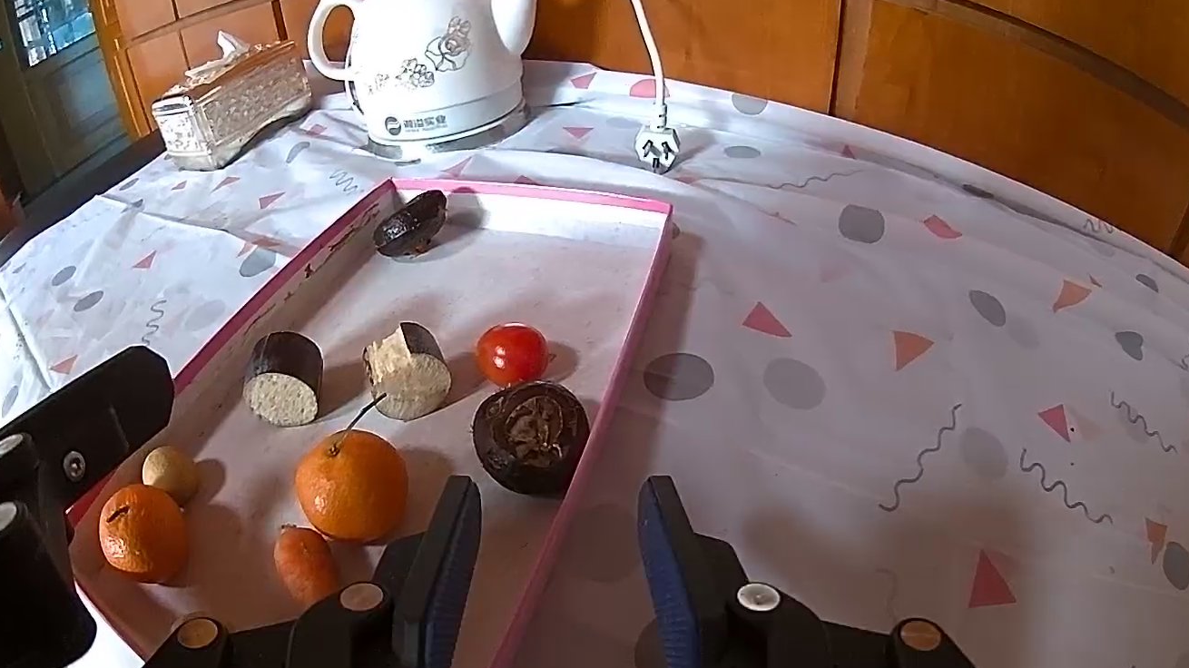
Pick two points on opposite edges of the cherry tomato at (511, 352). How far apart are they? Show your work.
Real size: about 3.1 cm
Opposite edges: (475, 361), (548, 345)
Size in pixels = sqrt((548 - 475)^2 + (361 - 345)^2) = 75 px
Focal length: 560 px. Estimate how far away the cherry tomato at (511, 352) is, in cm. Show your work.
Distance from the camera = focal length * real size / size in pixels = 560 * 3.1 / 75 = 23.1 cm
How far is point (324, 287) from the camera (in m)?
0.303
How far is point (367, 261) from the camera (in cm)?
32.3
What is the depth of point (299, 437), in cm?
22.4
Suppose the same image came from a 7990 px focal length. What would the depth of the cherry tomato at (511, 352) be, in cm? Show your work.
Distance from the camera = focal length * real size / size in pixels = 7990 * 3.1 / 75 = 330.3 cm
